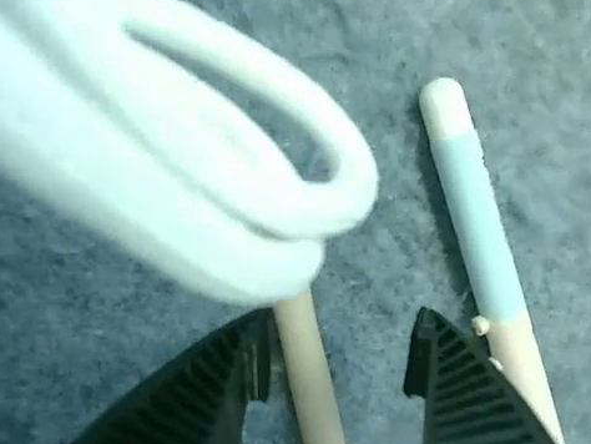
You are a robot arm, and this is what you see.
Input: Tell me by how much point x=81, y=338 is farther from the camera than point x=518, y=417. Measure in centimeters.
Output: 5.5 centimeters
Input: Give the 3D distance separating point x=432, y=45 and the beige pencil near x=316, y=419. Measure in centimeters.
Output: 10.1 centimeters
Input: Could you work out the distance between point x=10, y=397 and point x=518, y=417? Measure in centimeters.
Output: 12.4 centimeters
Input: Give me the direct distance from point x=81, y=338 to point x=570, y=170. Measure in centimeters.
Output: 13.7 centimeters
